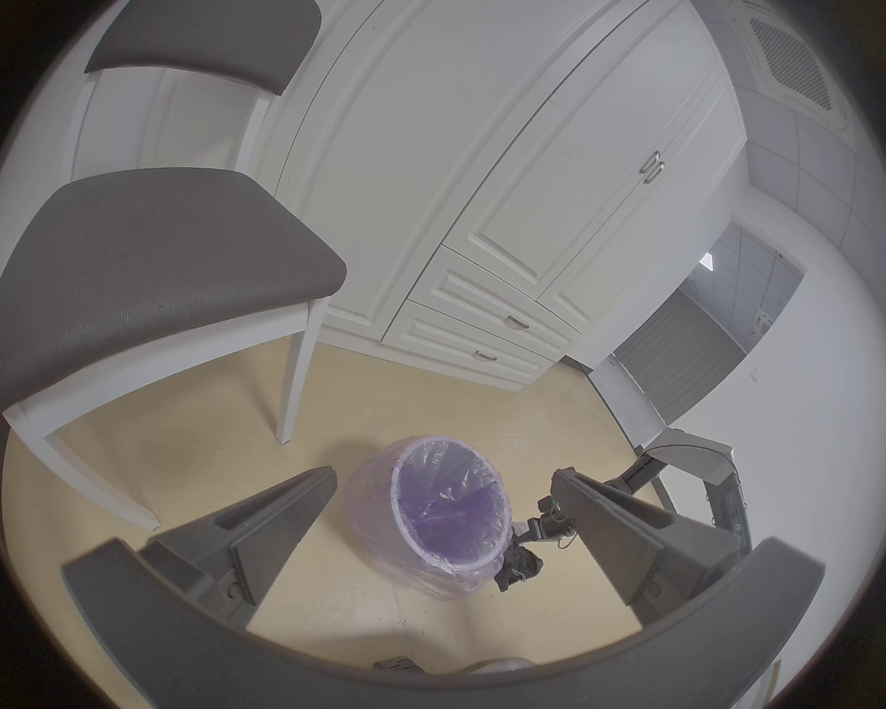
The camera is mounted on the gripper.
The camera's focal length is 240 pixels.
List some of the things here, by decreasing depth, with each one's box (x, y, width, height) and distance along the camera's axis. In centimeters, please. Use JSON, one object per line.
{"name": "white cabinet", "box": [383, 300, 169, 88], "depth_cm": 75.3}
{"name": "white cabinet", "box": [409, 246, 171, 115], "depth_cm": 66.0}
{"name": "purple trash can", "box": [345, 436, 166, 163], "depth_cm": 42.0}

